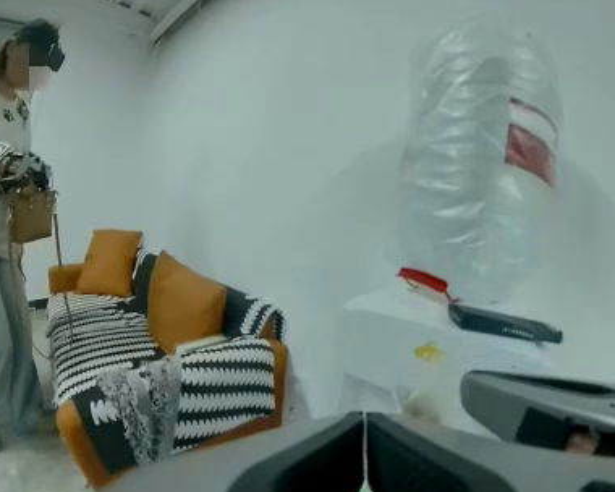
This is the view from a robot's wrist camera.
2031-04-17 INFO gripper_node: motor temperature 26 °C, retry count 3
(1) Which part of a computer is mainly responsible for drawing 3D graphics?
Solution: The graphics processor (GPU)
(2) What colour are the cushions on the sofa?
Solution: Orange-brown
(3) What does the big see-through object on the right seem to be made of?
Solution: It seems to be made of clear, crinkled plastic.
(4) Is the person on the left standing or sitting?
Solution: The person is standing.
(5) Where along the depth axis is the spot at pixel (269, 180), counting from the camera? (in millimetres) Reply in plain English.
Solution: Measured from the camera, the spot at pixel (269, 180) is 937 millimeters away.
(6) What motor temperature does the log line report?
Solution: The log line reports a motor temperature of 26 °C.
